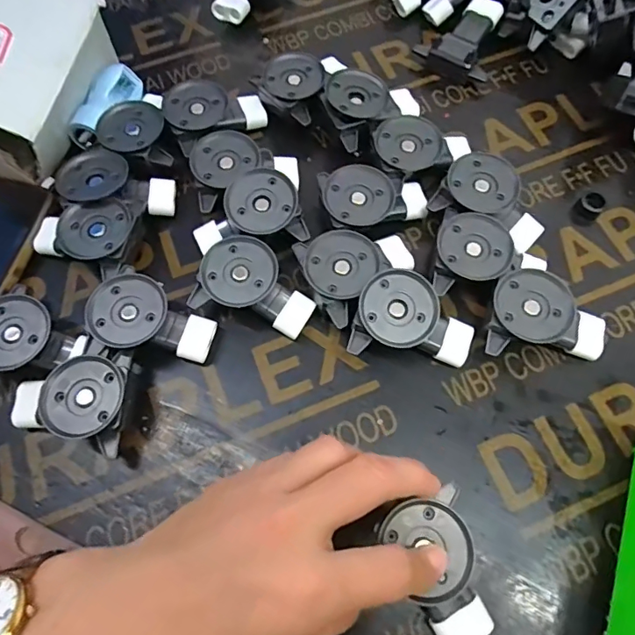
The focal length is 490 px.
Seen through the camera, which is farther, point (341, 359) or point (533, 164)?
point (533, 164)

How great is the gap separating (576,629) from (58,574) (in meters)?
0.231

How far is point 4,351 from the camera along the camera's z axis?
0.859ft

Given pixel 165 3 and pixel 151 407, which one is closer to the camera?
pixel 151 407

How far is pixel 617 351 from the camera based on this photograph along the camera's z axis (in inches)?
11.17

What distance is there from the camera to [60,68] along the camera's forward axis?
0.977 ft

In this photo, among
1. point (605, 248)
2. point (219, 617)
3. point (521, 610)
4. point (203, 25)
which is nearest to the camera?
point (219, 617)

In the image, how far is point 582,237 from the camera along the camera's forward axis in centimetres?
31.1

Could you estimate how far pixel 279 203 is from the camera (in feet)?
0.970

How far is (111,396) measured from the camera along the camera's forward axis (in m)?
0.252

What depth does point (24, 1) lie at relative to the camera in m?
0.291

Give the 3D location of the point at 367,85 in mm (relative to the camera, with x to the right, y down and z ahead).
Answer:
(33, -153, 325)

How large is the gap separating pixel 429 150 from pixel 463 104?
0.254ft

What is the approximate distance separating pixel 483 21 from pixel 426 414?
0.296 m

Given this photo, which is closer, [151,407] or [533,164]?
[151,407]

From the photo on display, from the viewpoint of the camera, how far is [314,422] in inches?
10.69

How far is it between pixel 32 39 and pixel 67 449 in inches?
9.60

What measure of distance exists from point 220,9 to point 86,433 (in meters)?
0.324

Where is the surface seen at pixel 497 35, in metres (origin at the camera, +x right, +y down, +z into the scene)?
(0.137, -0.214, 0.373)

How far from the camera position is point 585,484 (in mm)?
256

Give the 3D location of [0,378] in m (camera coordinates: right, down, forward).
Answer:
(-0.181, 0.035, 0.280)

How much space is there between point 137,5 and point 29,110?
18.8cm

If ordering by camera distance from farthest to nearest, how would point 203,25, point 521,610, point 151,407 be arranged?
point 203,25, point 151,407, point 521,610
